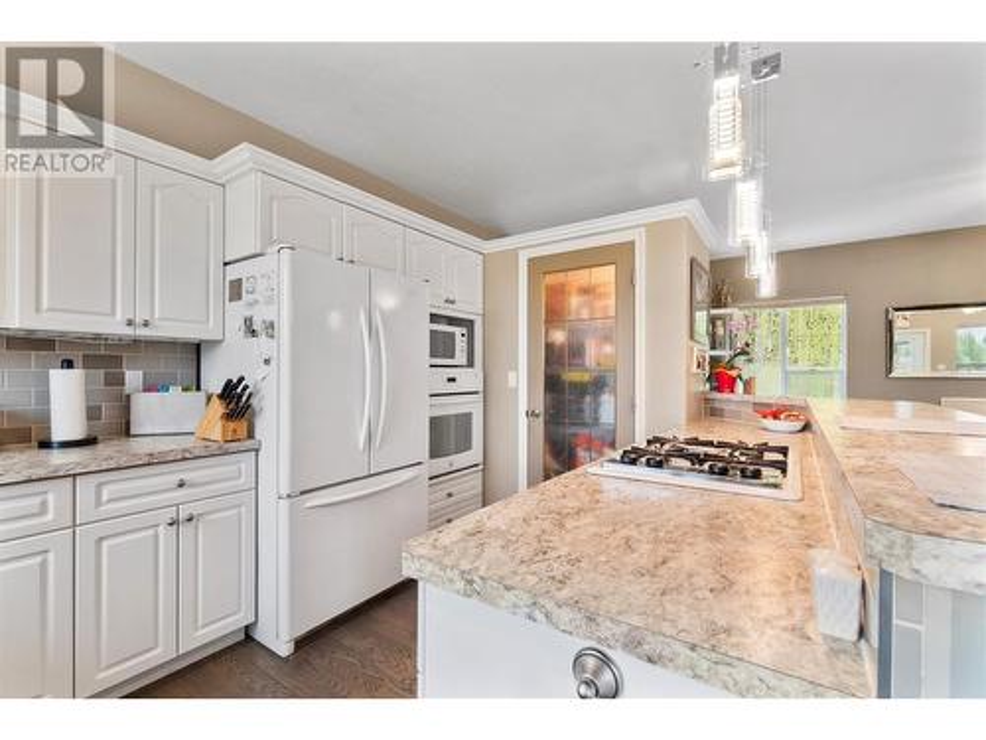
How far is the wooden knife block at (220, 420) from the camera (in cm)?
192.1
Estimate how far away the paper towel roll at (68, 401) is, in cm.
172.8
